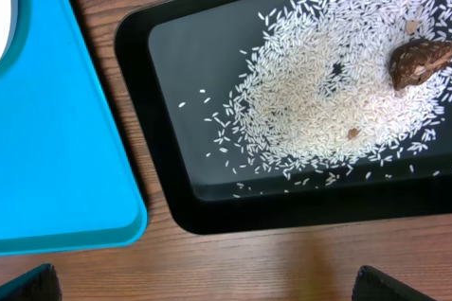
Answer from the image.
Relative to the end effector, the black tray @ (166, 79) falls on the left.
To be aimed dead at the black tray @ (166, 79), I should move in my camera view up.
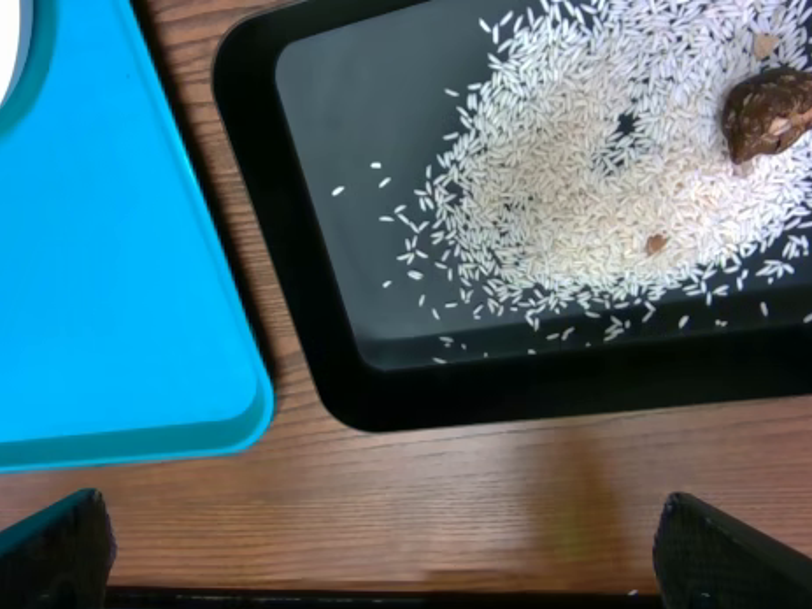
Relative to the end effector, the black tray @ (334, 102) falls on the left.
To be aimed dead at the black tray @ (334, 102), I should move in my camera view up.
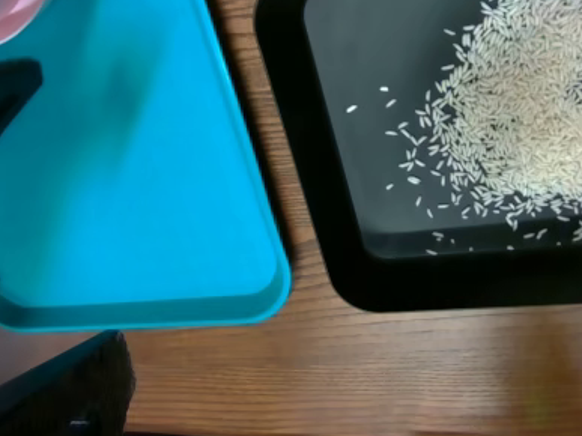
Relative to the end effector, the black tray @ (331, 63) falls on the left.
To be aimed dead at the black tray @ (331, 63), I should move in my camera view up.
